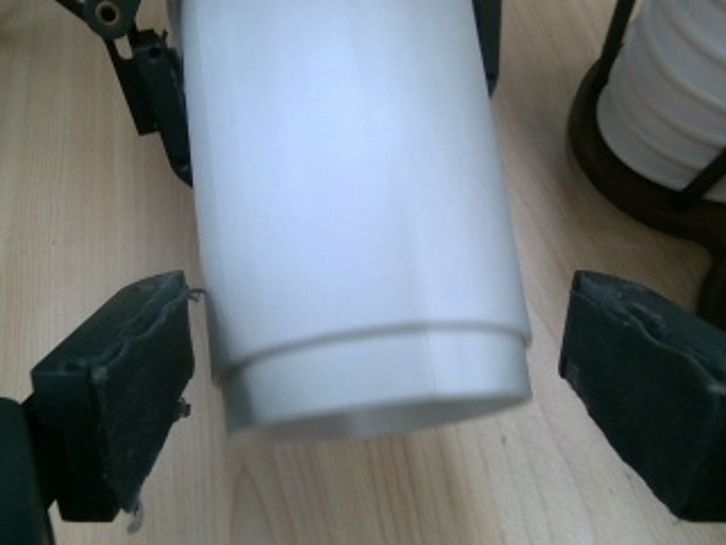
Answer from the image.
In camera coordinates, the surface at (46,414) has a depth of 0.061 m.
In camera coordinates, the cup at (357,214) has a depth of 0.093 m.
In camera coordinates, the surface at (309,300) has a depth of 0.091 m.
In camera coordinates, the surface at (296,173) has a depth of 0.096 m.
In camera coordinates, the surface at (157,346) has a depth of 0.074 m.
